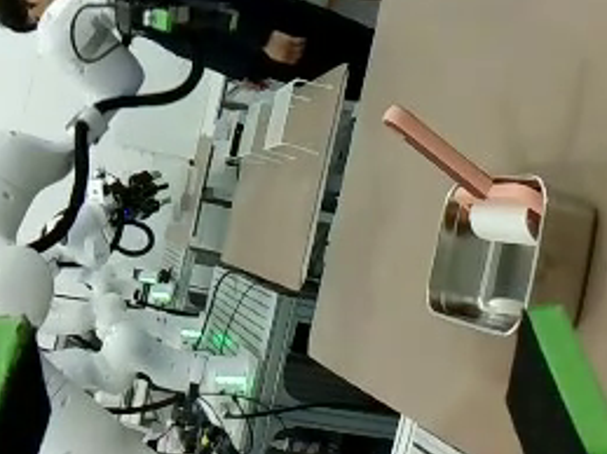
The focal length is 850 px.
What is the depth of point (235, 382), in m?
2.082
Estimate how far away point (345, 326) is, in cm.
109.9
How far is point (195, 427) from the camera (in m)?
2.362
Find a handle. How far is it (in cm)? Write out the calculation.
Position in the image: (420, 136)
Opposite edges: (387, 109), (488, 192)
Apparent size = √((488 − 387)² + (192 − 109)²) = 131 px
Real size ≈ 10.8 cm
Distance from the camera = focal length × real size / apparent size = 850 × 10.8 / 131 = 70.1 cm
